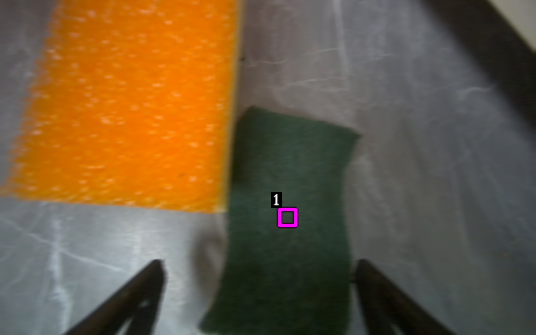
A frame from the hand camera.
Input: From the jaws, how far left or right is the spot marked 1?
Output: right by 15 millimetres
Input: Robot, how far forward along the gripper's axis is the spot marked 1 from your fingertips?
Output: 15 millimetres
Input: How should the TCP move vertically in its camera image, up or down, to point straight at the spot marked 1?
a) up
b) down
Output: a
